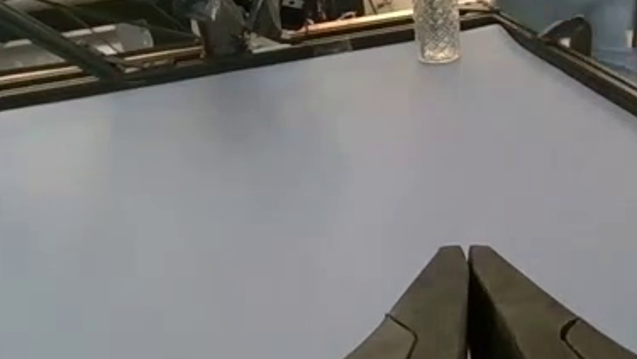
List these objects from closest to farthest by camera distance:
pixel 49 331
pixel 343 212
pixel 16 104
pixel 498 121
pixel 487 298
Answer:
pixel 487 298 < pixel 49 331 < pixel 343 212 < pixel 498 121 < pixel 16 104

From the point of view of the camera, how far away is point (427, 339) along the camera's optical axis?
66 millimetres

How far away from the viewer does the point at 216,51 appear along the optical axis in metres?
0.73

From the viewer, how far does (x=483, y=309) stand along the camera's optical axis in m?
0.08

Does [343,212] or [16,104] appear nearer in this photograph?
[343,212]

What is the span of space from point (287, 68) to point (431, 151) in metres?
0.30

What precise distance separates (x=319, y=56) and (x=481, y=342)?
25.93 inches

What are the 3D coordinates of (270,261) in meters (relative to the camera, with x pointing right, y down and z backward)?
(-0.028, 0.051, -0.352)

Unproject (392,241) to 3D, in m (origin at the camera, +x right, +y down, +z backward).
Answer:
(0.048, 0.040, -0.349)

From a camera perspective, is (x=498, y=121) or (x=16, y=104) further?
(x=16, y=104)

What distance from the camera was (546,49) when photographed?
0.60m

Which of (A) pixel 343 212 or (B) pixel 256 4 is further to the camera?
(B) pixel 256 4

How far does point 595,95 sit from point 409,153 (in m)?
0.20

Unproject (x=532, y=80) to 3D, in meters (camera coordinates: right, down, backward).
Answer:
(0.222, -0.103, -0.539)

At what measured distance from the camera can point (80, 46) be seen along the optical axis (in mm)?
711

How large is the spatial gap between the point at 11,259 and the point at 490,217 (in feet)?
1.05

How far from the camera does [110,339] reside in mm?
319

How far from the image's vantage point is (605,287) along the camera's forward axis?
279mm

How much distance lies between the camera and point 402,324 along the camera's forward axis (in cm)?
7.1

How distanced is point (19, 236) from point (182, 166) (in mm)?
124

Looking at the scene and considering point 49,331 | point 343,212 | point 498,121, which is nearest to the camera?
point 49,331

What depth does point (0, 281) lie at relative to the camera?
38.1cm

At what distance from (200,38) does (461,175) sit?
1.488 feet
